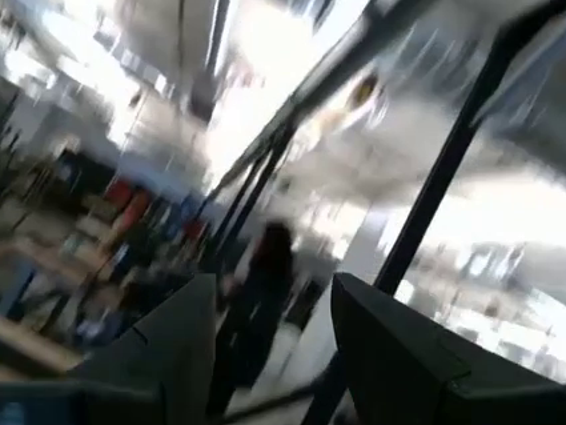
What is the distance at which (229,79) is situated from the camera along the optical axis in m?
4.037

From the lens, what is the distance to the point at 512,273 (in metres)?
4.015

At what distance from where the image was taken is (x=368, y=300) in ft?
0.294

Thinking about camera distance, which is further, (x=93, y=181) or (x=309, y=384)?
(x=93, y=181)

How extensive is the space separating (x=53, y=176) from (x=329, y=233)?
10.134 ft

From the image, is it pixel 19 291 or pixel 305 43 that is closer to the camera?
pixel 19 291

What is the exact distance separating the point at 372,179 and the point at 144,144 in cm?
251.3

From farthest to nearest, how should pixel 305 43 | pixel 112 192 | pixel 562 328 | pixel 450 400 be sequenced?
pixel 112 192
pixel 562 328
pixel 305 43
pixel 450 400

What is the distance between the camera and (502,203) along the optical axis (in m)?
4.137

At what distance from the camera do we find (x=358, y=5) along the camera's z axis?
8.918 feet

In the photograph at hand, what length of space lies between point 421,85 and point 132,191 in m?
3.106

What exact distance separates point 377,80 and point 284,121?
2.786ft

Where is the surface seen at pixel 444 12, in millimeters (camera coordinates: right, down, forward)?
(895, -1122, 2525)

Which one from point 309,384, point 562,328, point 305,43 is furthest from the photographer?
point 562,328

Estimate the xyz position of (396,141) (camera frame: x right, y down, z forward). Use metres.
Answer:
(0.951, -0.602, 3.804)

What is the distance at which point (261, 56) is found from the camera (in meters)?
3.540

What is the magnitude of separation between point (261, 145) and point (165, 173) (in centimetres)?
120.3

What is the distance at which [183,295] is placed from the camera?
0.291 ft

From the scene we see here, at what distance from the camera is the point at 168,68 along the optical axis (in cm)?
433.5

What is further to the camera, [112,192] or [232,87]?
[112,192]

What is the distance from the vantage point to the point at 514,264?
4.031 meters

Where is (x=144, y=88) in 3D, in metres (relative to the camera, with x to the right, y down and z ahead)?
(-1.563, -1.391, 4.722)

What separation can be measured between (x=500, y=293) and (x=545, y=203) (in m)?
0.900
